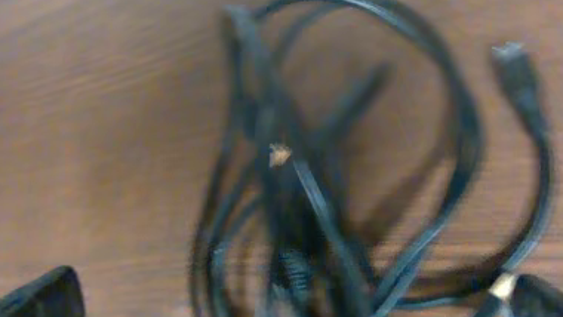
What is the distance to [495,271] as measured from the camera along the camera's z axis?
0.217 m

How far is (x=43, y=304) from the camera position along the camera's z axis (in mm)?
83

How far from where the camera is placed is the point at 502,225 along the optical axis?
0.713ft

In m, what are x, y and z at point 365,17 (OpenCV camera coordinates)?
(0.049, -0.082, 0.273)

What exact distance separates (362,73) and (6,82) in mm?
383

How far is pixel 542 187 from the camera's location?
210 millimetres

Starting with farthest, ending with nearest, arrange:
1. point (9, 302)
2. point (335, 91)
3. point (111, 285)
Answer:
point (111, 285)
point (335, 91)
point (9, 302)

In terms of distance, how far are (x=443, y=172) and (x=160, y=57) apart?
0.230 metres

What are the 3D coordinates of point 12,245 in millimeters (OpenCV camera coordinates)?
(-230, 74, 425)

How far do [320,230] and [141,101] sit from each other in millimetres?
185

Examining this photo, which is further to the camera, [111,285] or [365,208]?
[111,285]

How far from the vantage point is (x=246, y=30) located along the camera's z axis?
313 mm

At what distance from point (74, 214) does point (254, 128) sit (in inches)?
7.03

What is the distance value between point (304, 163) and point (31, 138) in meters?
0.295

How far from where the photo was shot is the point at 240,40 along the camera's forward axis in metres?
0.319

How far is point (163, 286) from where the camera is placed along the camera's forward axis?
323 millimetres

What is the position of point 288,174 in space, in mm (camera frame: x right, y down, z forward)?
(4, 8, 273)

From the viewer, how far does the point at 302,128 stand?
0.933 ft

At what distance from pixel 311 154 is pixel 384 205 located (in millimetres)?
50

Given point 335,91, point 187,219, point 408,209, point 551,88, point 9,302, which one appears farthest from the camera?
point 187,219

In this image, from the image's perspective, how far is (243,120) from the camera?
0.309 m

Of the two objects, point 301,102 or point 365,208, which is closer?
point 365,208

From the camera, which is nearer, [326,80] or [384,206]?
[384,206]
